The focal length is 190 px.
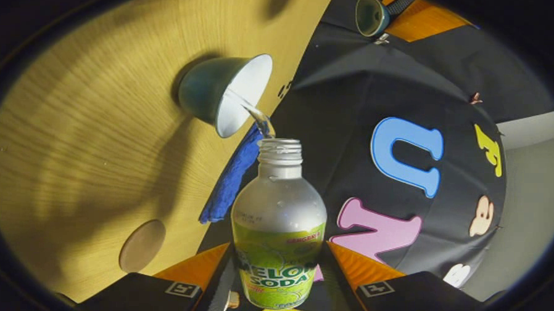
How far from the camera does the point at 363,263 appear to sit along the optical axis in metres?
0.089

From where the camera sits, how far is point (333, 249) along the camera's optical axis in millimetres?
115

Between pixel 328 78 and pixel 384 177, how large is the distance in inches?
17.69

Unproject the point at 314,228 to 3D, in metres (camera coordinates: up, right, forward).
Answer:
(-0.049, 0.023, 0.104)

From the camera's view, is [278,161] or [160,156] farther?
[160,156]

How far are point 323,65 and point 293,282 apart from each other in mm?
739

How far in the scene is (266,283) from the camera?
10.1cm

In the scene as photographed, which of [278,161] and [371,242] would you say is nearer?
[278,161]

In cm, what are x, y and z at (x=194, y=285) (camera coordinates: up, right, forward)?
(-6.9, -4.1, 6.1)

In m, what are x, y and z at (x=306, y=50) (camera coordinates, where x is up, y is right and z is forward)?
(0.488, 0.113, 0.611)

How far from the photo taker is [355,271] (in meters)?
0.080

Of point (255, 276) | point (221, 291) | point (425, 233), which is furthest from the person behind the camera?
point (425, 233)

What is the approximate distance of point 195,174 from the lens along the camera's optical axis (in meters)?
0.255

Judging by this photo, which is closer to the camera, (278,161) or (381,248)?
(278,161)

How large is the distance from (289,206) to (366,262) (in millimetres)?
68

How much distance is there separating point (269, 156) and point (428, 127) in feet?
2.408

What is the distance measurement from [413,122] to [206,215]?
75.8cm

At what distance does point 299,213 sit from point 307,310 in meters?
0.563

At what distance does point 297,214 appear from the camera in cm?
10.2

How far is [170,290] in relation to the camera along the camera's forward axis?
5.1cm

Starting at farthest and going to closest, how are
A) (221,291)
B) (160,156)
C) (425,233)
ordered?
(425,233) → (160,156) → (221,291)

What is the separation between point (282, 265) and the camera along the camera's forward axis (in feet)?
0.323

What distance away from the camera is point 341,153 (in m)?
0.578
